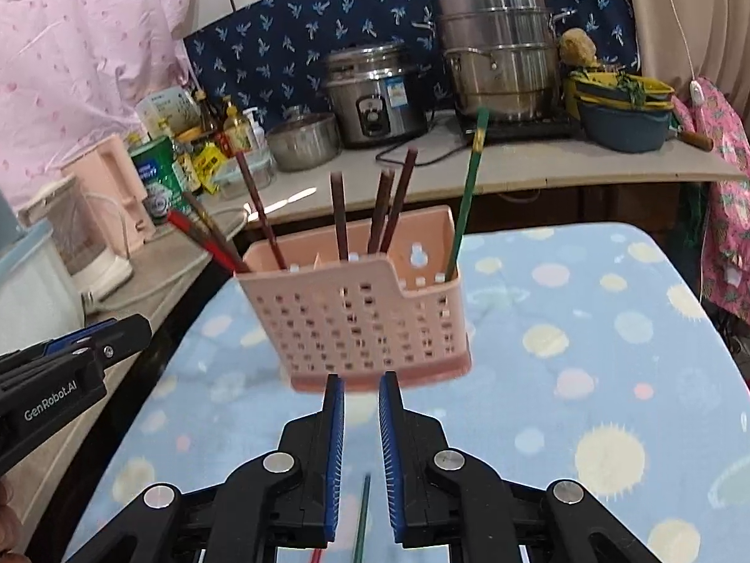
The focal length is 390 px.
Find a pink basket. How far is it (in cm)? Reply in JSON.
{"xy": [372, 315], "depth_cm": 32.3}
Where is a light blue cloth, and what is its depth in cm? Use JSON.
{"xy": [622, 395], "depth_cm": 27.4}
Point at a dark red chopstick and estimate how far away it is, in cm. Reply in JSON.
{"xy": [268, 234], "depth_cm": 35.1}
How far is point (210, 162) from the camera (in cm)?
100.4
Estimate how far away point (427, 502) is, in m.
0.069
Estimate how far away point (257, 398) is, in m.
0.398
